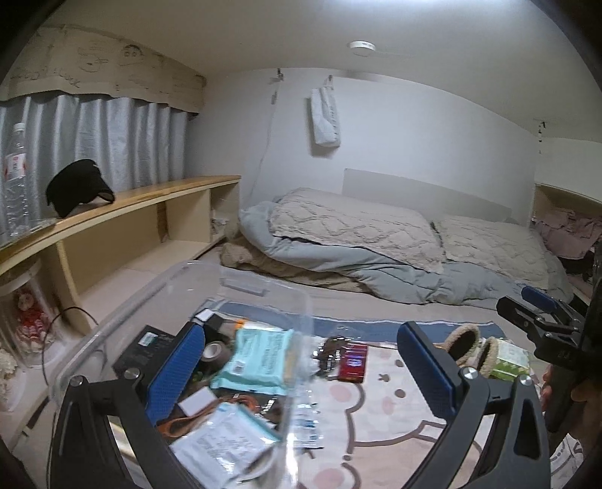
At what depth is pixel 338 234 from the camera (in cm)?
82.4

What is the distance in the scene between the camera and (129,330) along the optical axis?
25.4cm

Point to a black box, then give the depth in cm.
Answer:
[139,350], 24.6 cm

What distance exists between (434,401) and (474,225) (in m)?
1.142

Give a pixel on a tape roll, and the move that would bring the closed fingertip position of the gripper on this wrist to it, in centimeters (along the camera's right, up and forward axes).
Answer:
[215,352], offset (-12.7, -10.9, 18.5)

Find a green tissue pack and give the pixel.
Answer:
(512,357)

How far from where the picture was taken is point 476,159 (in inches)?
37.71

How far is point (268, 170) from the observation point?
1.174m

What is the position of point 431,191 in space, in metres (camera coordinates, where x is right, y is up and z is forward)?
(0.726, 0.363, 1.077)

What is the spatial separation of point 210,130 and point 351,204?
90.3cm

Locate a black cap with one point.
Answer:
(75, 186)

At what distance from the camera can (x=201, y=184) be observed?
820mm

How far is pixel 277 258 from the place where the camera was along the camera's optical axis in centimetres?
79.3

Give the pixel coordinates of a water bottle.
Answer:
(15, 177)

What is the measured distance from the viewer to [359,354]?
1.554 ft

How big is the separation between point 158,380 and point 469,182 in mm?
1492

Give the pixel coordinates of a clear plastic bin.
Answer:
(113, 327)

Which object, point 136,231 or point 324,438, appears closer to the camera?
point 324,438

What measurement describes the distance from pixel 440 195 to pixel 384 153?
392 millimetres

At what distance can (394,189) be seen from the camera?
111.1 centimetres

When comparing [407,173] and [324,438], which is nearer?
[324,438]

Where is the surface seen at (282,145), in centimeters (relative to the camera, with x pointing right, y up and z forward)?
(-8.6, 59.0, 111.4)

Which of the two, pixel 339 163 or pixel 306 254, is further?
pixel 339 163
